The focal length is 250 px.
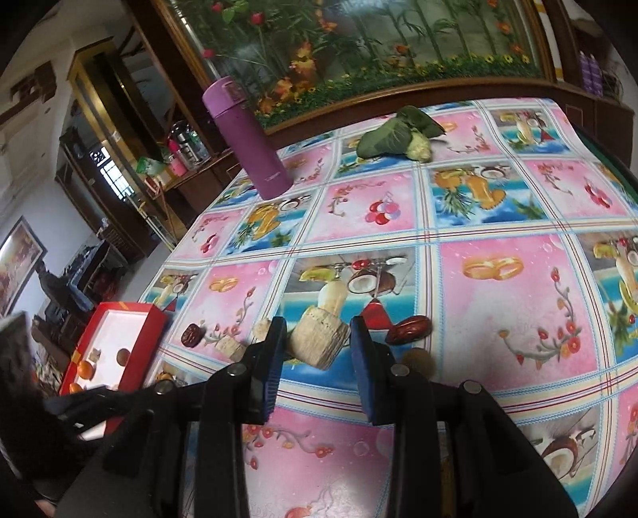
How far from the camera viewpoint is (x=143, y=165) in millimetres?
1484

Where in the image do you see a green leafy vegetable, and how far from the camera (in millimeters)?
[398,133], 301 millimeters

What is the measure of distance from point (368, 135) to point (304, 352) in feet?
1.149

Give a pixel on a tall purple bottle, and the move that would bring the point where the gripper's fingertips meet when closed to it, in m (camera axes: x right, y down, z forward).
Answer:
(249,139), offset (-0.107, -0.232, 0.215)

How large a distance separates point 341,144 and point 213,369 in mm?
426

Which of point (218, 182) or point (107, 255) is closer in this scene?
point (218, 182)

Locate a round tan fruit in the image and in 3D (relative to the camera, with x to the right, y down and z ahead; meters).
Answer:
(418, 360), at (0.059, 0.056, 0.125)

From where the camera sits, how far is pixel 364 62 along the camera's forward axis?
885mm

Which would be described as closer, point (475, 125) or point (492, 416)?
point (492, 416)

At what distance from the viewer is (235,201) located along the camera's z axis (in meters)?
0.484

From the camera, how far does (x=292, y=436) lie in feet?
0.444

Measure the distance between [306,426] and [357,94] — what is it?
51.09 inches

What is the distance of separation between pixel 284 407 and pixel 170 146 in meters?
2.125

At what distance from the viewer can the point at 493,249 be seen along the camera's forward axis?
167 millimetres

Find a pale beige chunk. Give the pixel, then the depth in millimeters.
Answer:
(316, 342), 112 millimeters

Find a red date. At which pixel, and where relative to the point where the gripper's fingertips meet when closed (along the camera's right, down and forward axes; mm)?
(409, 328), offset (58, 5, 15)

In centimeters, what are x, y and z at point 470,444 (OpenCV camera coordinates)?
(4.2, 4.9, 4.2)

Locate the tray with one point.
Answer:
[120, 347]

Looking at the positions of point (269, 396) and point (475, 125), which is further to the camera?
point (475, 125)

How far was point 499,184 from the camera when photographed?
21.3 cm

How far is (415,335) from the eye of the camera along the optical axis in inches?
5.62

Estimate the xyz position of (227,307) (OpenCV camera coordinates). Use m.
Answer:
(-0.100, 0.050, 0.261)

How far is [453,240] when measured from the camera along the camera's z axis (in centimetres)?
19.4
